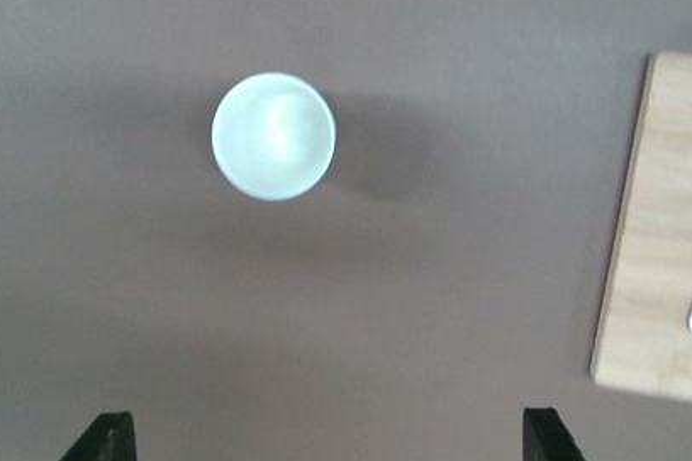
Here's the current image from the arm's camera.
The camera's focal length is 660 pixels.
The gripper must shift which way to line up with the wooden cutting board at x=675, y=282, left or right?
Right
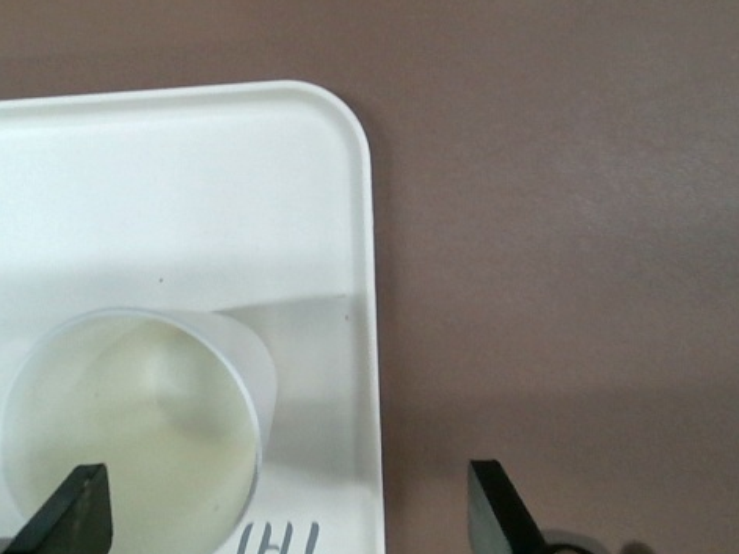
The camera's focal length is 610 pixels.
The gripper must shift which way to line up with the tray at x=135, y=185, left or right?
Left
